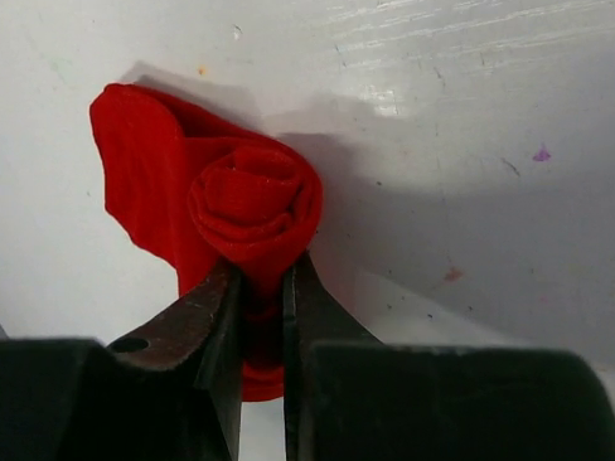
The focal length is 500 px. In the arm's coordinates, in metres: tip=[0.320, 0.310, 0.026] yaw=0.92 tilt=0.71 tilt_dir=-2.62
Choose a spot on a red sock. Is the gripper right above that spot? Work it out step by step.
Red sock: at (251, 195)
Spot straight below the gripper: (297, 230)
Gap right in the image ≈ 0.003 m
Gap up in the image ≈ 0.027 m
Image right, in the arm's axes = (cos(yaw), sin(yaw)) = (cos(0.92), sin(0.92)) = (0.606, 0.796)
Image up, in the arm's axes = (-sin(yaw), cos(yaw)) = (-0.796, 0.606)
Move = gap right × image right + gap up × image up = 0.003 × (0.606, 0.796) + 0.027 × (-0.796, 0.606) = (-0.020, 0.019) m
New position = tip + move = (0.320, 0.310) + (-0.020, 0.019) = (0.300, 0.329) m
Length of the move = √((-0.020)² + 0.019²) = 0.028 m
Lined up (within 0.02 m)? 0.028 ≥ 0.02, so no
